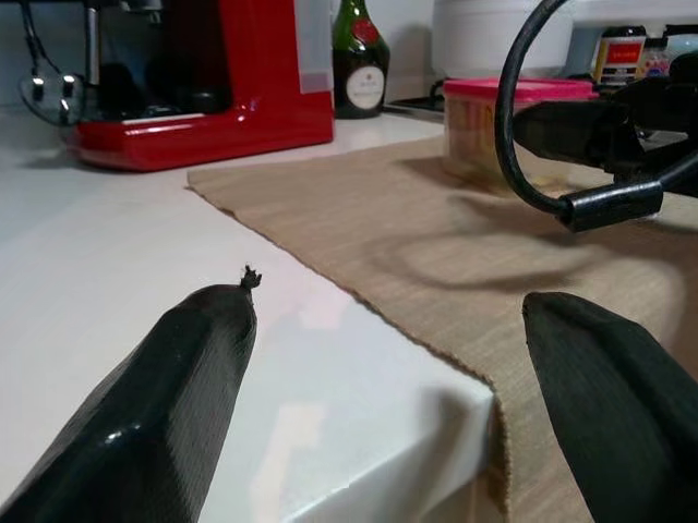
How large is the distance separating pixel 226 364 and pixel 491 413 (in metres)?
0.081

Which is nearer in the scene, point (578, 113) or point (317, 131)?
point (578, 113)

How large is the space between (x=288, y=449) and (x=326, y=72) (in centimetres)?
40.1

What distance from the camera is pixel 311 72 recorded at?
1.384ft

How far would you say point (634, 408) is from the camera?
0.205ft

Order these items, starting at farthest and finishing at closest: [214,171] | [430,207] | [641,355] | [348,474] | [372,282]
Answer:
1. [214,171]
2. [430,207]
3. [372,282]
4. [348,474]
5. [641,355]

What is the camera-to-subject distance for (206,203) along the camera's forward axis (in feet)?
0.934

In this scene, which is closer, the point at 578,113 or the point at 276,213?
the point at 578,113

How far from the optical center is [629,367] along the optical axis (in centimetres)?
6.5

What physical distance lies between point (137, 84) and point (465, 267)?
18.36 inches

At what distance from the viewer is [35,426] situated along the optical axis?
114mm

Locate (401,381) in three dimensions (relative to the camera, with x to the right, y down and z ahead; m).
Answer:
(0.014, 0.035, 0.128)

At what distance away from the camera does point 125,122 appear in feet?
1.174

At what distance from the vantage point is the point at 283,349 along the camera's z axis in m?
0.142

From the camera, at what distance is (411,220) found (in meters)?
0.238

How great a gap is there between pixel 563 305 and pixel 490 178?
215 mm

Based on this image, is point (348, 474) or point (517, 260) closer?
point (348, 474)

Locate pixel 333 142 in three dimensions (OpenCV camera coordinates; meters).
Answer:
(-0.021, -0.125, 0.460)

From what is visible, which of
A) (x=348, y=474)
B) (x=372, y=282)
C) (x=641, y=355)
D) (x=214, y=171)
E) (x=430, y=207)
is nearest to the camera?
(x=641, y=355)

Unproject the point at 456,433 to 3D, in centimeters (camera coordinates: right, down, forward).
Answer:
(2.8, 4.6, 11.9)

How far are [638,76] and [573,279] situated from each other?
0.718 m

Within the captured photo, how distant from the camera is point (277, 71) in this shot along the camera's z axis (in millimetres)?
401

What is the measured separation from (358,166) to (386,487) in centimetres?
27.7
